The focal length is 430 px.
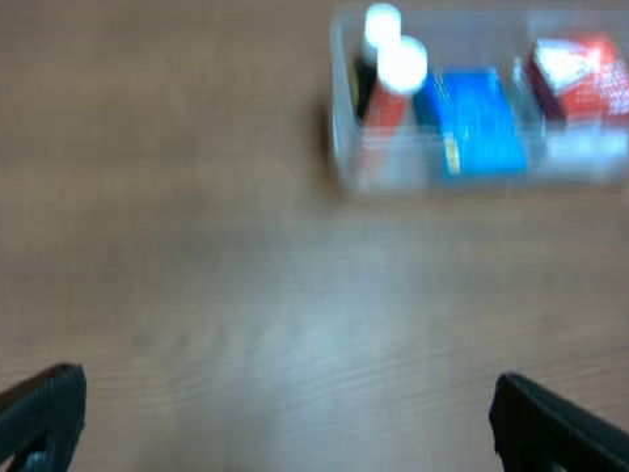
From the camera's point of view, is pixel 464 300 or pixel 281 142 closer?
pixel 464 300

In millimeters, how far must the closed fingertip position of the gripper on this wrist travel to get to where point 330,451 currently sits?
269

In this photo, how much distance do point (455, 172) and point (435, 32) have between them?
128 mm

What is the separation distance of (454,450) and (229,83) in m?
0.400

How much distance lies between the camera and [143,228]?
37.5 cm

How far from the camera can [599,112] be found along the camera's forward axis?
15.27 inches

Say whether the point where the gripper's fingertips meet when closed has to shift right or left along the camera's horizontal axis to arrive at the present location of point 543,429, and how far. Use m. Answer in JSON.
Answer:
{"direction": "right", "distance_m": 0.048}

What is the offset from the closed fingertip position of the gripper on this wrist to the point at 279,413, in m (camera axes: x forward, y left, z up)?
(0.238, 0.021, -0.106)

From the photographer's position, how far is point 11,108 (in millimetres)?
405

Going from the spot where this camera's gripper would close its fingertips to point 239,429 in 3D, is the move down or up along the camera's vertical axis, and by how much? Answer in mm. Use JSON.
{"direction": "down", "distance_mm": 116}

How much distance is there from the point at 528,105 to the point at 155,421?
44.1 cm

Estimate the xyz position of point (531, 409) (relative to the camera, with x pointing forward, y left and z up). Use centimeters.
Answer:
(8.3, -4.1, -3.3)

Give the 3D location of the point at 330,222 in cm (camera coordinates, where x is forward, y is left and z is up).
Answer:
(40.0, -1.4, 1.3)

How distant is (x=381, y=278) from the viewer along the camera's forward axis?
0.385 m

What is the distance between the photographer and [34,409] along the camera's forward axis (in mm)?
74

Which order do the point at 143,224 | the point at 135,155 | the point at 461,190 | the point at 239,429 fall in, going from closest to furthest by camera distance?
the point at 239,429, the point at 143,224, the point at 135,155, the point at 461,190

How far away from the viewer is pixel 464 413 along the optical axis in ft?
1.152

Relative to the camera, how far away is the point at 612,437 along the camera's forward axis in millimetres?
68

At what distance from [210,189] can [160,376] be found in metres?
0.171

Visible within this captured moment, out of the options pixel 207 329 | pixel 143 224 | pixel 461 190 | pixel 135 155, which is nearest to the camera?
pixel 207 329

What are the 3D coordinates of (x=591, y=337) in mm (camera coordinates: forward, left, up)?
(388, -243, -90)

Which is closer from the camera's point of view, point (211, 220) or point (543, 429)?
point (543, 429)

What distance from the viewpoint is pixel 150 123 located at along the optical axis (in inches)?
16.39

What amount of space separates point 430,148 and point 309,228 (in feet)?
0.412

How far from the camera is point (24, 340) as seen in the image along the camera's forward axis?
1.077 ft

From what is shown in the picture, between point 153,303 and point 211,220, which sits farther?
point 211,220

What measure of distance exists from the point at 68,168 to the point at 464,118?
37.8 cm
